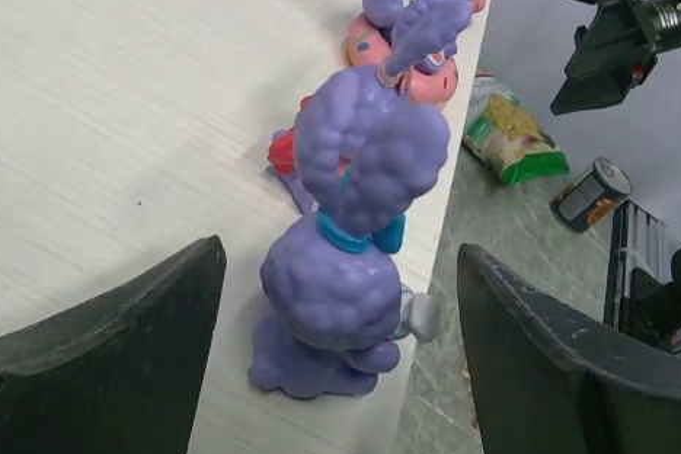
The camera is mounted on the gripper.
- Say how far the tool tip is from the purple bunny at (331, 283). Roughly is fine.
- About 26mm.
